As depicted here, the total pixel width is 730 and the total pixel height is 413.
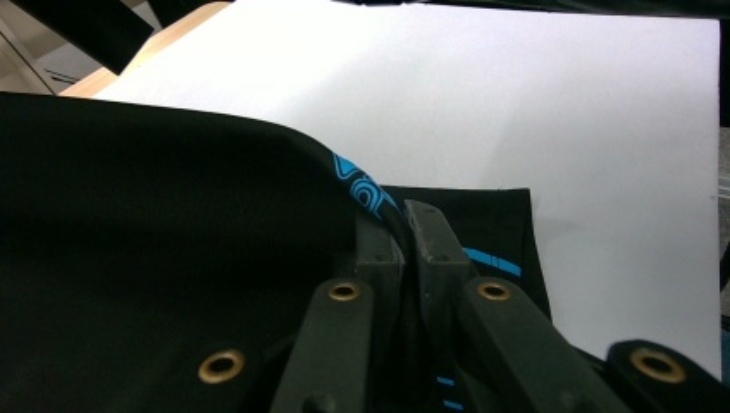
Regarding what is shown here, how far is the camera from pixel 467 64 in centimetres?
32.2

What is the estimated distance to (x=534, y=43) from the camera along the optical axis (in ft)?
1.076

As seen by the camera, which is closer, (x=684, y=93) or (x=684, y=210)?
(x=684, y=210)

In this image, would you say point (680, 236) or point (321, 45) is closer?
point (680, 236)

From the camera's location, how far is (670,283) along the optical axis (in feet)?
0.582

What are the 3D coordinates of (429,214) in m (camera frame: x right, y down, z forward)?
(0.019, 0.002, 0.110)

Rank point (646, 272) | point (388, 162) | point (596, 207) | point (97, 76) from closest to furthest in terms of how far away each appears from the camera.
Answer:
point (646, 272) → point (596, 207) → point (388, 162) → point (97, 76)

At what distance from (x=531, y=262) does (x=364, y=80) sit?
0.706ft

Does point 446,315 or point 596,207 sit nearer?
point 446,315

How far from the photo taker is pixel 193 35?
436 mm

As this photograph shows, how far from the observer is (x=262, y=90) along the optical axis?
0.339m

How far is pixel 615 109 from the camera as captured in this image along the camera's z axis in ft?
0.855

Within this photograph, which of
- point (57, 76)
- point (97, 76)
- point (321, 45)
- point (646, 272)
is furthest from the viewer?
point (57, 76)

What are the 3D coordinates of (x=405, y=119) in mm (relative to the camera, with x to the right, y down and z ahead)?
(31, -67, 285)

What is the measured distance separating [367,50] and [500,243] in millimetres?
246

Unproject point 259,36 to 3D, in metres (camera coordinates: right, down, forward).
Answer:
(-0.116, -0.187, 0.409)

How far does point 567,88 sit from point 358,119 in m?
0.161

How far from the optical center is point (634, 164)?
0.745 feet

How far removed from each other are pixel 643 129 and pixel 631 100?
1.29 inches

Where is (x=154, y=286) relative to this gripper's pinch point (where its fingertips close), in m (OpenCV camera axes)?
(-0.105, 0.029, 0.056)

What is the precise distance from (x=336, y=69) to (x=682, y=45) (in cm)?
28.4

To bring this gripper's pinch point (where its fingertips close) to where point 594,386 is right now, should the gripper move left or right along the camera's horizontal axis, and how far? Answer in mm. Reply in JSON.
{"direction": "right", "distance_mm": 21}

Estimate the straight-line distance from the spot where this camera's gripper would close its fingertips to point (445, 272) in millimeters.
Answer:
36

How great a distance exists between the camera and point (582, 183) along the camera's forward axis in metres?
0.224

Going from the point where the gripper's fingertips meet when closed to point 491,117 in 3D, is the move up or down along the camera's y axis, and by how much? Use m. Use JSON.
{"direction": "up", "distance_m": 0.073}

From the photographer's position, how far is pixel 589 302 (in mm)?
177

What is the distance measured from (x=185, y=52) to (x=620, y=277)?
44.7cm
